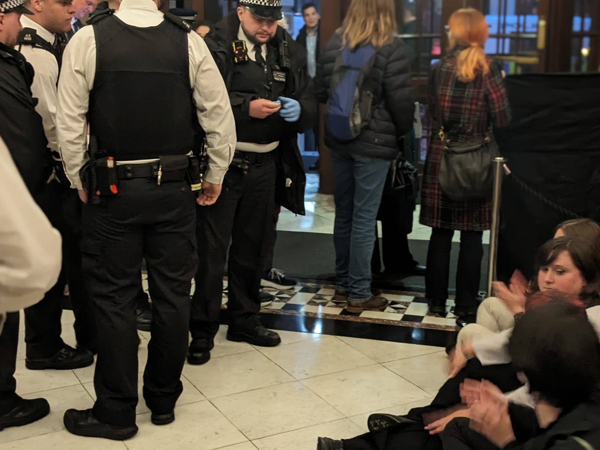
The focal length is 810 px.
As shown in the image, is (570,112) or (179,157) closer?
(179,157)

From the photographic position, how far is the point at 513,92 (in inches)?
160

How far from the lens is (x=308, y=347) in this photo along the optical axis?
148 inches

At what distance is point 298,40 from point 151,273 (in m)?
5.17

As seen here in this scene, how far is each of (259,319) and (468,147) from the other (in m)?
1.30

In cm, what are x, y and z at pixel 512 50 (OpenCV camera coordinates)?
(169, -139, 651)

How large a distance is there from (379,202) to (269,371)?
110 cm

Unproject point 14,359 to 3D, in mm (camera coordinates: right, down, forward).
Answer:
(-1073, 506, 3046)

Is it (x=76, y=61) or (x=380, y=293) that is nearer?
(x=76, y=61)

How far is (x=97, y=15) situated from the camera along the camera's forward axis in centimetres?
274

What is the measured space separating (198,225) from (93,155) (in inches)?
32.0

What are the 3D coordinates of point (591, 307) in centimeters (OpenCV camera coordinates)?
(85, 24, 239)

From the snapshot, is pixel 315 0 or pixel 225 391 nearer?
pixel 225 391

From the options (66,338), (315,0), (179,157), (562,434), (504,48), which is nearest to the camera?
(562,434)

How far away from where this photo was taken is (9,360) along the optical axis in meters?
2.92

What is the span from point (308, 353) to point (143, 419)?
907 mm

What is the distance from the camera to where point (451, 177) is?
3.96 metres

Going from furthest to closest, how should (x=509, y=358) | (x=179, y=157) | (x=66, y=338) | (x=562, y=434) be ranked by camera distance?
(x=66, y=338) → (x=179, y=157) → (x=509, y=358) → (x=562, y=434)

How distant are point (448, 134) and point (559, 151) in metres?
0.56

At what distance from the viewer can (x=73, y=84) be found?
2717 millimetres

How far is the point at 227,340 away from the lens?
3.84 m

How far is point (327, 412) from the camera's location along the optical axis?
3.11 metres

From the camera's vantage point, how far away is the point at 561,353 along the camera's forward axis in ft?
5.95
